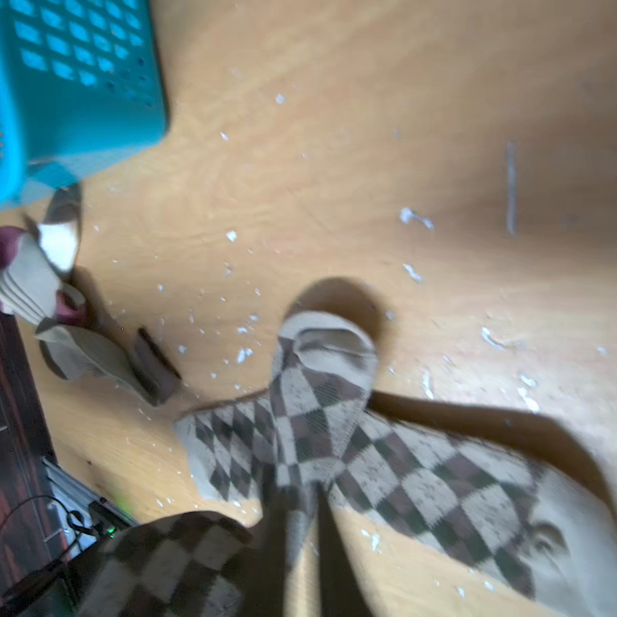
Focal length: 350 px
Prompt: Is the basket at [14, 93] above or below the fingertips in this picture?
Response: Above

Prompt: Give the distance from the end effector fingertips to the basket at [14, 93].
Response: About 18.3 cm

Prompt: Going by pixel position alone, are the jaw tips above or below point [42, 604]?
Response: Above

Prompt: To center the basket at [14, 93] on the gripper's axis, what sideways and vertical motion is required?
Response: 11.6 cm to the left, then 9.8 cm up

